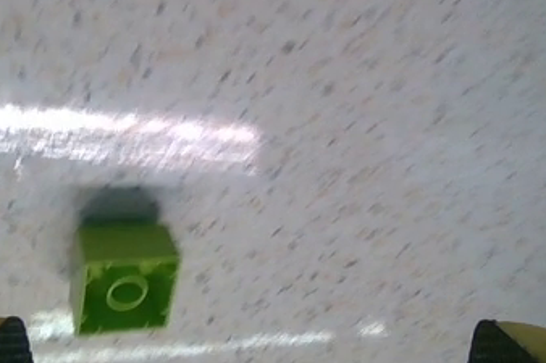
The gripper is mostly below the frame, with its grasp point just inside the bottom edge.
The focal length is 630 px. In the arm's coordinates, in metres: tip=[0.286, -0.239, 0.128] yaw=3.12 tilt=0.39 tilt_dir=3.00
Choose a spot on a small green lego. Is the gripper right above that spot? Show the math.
Small green lego: pixel (126, 278)
Where the gripper would land: (103, 55)
Error right in the picture ≈ -0.004 m
Error up in the picture ≈ -0.069 m
Picture right, in the arm's axes = (cos(yaw), sin(yaw)) = (cos(3.12), sin(3.12)) = (-1.000, 0.022)
Picture up, in the arm's axes = (-sin(yaw), cos(yaw)) = (-0.022, -1.000)
Move = error right * picture right + error up * picture up = -0.004 * (-1.000, 0.022) + (-0.069) * (-0.022, -1.000) = (0.006, 0.069) m
Goal = tip + move = (0.286, -0.239) + (0.006, 0.069) = (0.292, -0.170) m
Distance to move = sqrt(0.006^2 + 0.069^2) = 0.069 m
Lined up (within 0.02 m)? 0.069 >= 0.02, so no
